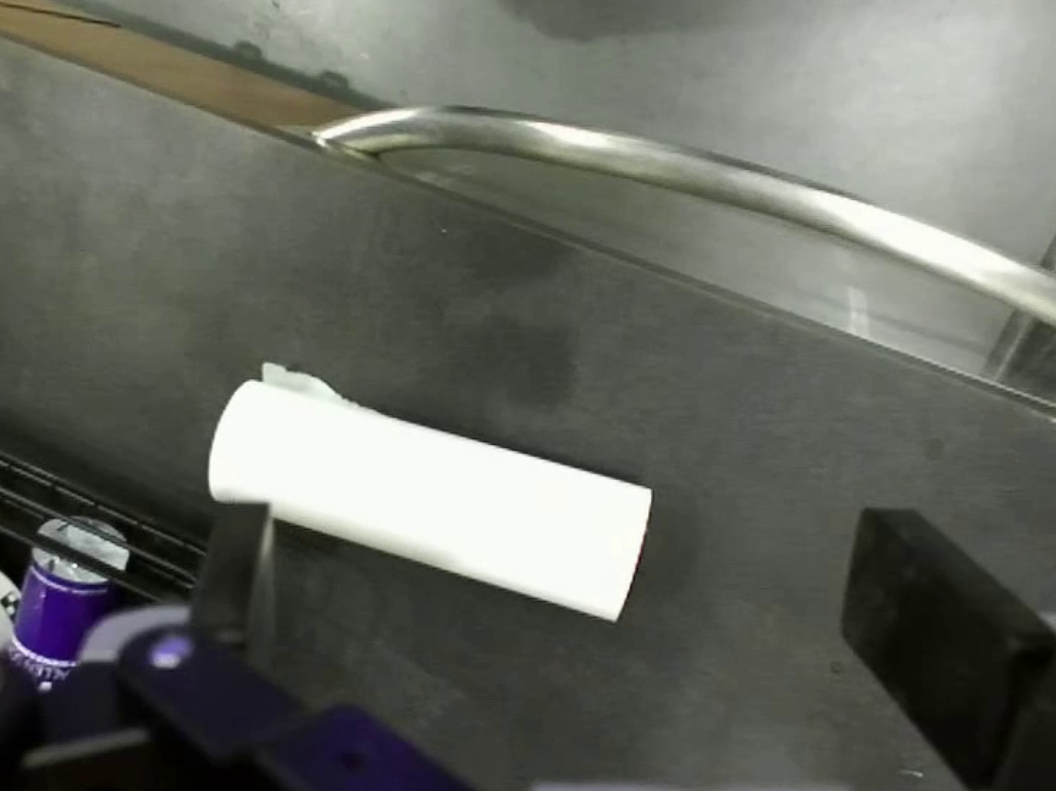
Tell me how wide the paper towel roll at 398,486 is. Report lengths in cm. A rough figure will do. 6cm
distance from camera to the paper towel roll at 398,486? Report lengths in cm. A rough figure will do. 51cm
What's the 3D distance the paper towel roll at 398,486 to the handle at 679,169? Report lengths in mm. 232mm
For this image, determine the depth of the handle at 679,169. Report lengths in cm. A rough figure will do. 56cm
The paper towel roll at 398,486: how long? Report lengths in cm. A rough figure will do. 21cm
